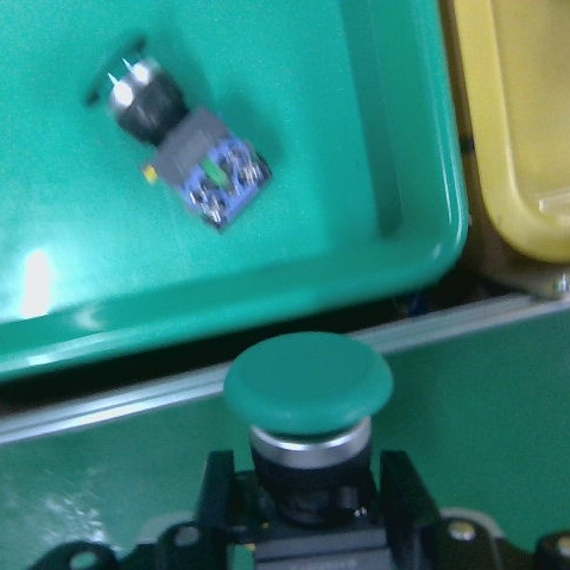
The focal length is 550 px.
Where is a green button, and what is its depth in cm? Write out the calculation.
Location: (302, 382)
Edges: (226, 384), (392, 384)
Span in the image = 392 - 226 = 166 px
True span ≈ 4.0 cm
Depth = focal length × true span / span in the image = 550 × 4.0 / 166 = 13.3 cm
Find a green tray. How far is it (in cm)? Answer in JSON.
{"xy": [35, 258], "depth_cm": 25.2}
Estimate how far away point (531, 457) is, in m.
0.202
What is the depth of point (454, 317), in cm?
20.6
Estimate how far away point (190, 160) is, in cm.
22.1
